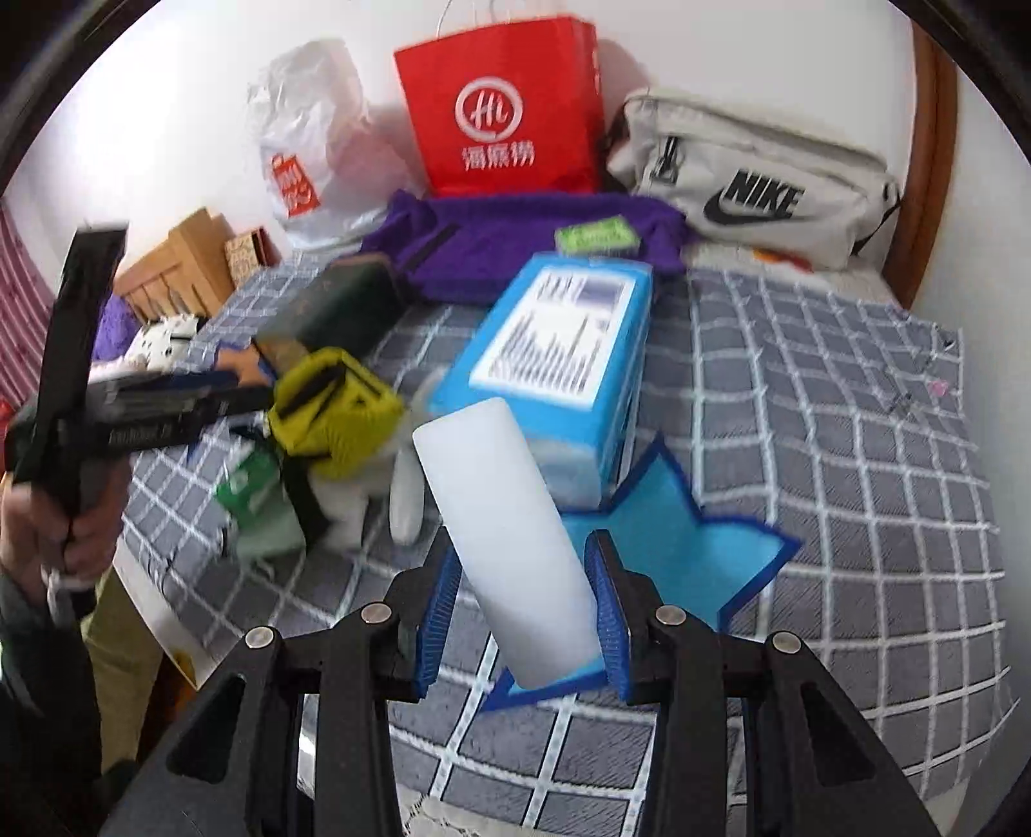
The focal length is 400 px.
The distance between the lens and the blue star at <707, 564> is 17cm.
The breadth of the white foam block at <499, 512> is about 3cm.
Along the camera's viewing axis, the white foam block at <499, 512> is 11cm out.
